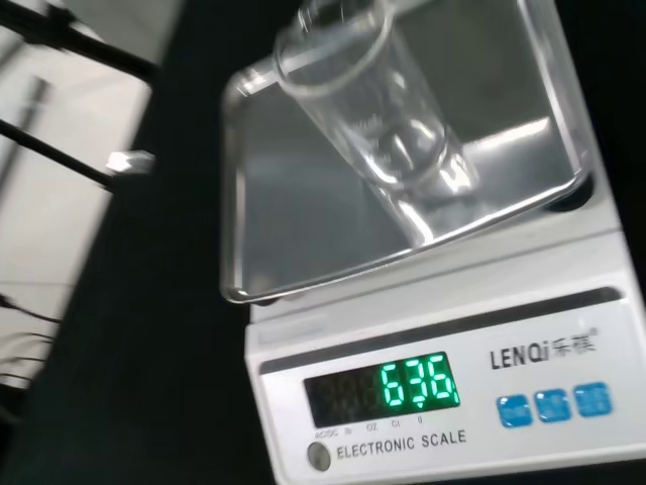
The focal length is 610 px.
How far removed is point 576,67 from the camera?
324 millimetres

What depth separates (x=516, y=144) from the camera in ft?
0.943

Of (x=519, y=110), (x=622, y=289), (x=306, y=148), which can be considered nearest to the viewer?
(x=622, y=289)

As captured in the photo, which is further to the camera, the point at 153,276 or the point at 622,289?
the point at 153,276

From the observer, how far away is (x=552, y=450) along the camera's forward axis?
272 mm

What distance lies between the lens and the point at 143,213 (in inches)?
20.97

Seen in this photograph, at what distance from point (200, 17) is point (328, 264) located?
14.20 inches

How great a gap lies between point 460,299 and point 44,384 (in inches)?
15.82

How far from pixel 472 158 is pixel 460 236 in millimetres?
41

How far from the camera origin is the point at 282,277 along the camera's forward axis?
328 mm

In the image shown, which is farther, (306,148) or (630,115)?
(306,148)

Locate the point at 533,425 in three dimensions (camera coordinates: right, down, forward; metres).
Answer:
(0.091, 0.080, 0.273)

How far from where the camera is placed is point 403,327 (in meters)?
0.293

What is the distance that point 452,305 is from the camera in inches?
11.16

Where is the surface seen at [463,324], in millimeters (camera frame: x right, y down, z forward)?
(63, 37, 281)

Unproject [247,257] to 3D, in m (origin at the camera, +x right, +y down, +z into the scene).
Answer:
(-0.044, 0.008, 0.347)

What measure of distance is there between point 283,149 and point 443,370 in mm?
163

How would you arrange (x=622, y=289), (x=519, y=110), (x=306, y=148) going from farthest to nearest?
(x=306, y=148), (x=519, y=110), (x=622, y=289)

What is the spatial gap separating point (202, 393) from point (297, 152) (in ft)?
0.582

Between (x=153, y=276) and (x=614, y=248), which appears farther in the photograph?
(x=153, y=276)

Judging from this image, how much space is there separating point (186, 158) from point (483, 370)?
342 mm

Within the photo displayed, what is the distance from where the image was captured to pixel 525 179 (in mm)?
278

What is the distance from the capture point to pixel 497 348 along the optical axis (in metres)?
0.275
